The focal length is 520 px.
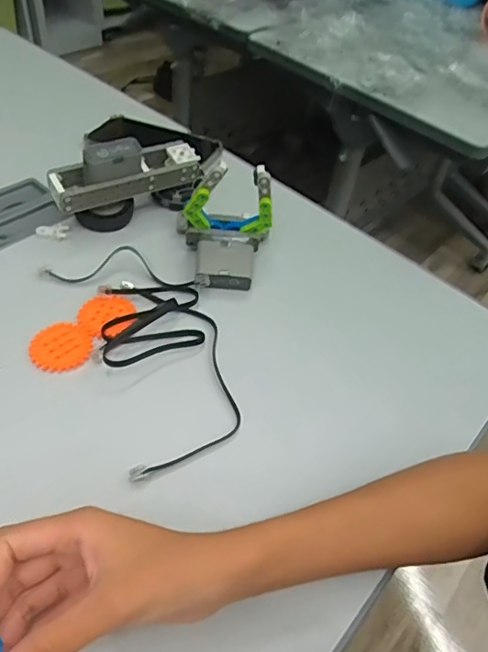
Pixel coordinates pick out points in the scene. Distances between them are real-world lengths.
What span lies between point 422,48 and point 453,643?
1.001 m

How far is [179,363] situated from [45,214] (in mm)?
242

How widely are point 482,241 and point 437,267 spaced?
5.97 inches

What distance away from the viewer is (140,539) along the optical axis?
0.286 metres

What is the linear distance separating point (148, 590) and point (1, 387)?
0.223 m

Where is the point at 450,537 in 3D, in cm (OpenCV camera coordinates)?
(13.3, 13.6, 33.5)

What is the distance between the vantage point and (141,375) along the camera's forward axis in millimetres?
440

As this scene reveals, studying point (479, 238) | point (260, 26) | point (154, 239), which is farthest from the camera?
point (479, 238)

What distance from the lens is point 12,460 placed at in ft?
1.249

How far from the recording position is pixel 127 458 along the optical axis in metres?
0.391

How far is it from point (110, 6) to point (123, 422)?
2293 millimetres

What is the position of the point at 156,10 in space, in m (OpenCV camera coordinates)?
(-0.181, -0.652, 1.079)

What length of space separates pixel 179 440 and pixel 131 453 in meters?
0.037

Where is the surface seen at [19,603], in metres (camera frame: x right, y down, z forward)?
(-0.122, 0.151, 0.284)

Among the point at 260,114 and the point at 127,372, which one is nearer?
the point at 127,372

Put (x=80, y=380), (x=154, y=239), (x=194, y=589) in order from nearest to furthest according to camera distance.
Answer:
(x=194, y=589) → (x=80, y=380) → (x=154, y=239)

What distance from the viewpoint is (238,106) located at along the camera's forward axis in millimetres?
1438

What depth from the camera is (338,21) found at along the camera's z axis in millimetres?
914

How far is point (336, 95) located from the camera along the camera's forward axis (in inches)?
34.89

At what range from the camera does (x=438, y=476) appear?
13.95 inches

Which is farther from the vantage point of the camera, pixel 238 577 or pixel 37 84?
pixel 37 84

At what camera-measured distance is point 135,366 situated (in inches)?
17.45
